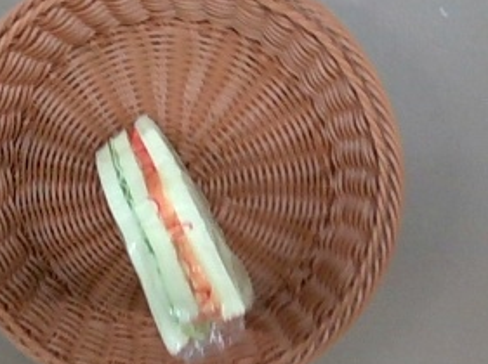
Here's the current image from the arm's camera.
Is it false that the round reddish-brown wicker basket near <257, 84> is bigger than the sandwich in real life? No
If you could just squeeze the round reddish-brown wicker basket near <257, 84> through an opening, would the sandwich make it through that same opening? Yes
